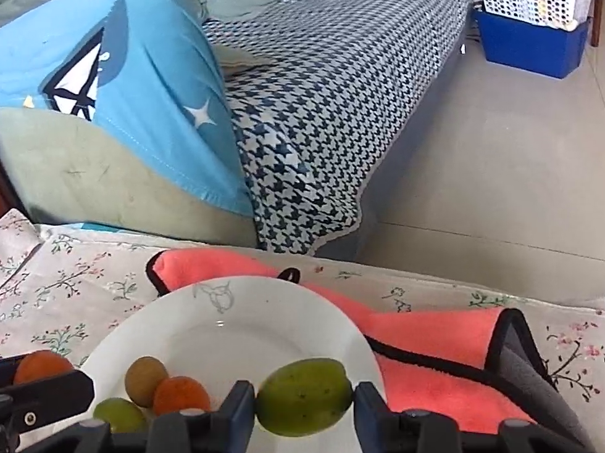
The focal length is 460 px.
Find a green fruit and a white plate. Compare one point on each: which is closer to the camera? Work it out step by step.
Green fruit: at (306, 394), depth ≈ 13.9 cm
White plate: at (227, 330), depth ≈ 27.8 cm
Comparison: 13.9 < 27.8
Closer: green fruit
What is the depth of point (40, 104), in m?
0.356
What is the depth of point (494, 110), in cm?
115.7
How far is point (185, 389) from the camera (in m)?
0.232
